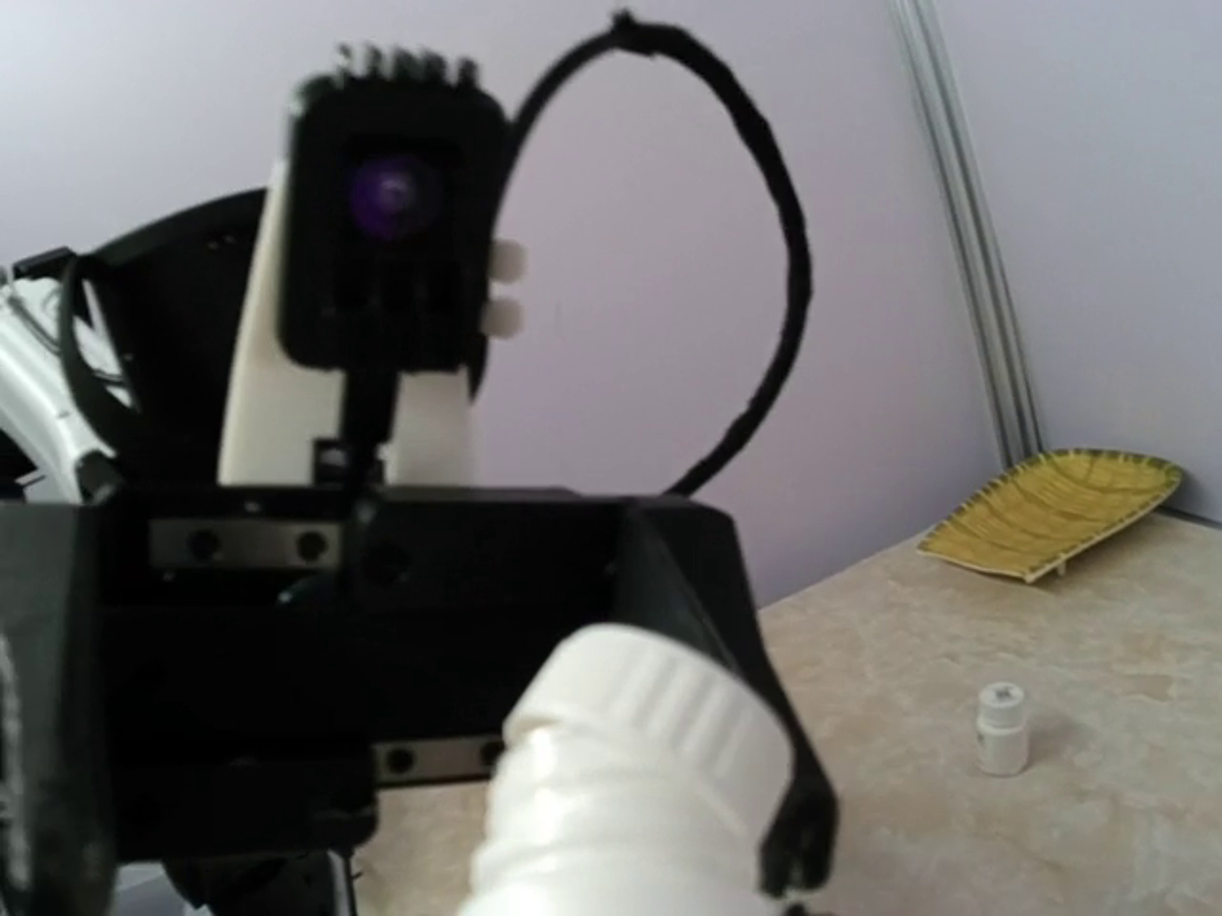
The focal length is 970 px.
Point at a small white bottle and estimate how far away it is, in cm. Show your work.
Position in the image: (1003, 733)
Endpoints: (976, 728), (1028, 728)
Size in pixels = 1028 - 976 = 52 px
True size: about 3.0 cm
Depth = focal length * true size / size in pixels = 970 * 3.0 / 52 = 56.0 cm
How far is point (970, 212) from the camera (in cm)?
88.8
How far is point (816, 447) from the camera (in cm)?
90.1
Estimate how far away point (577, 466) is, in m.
0.827
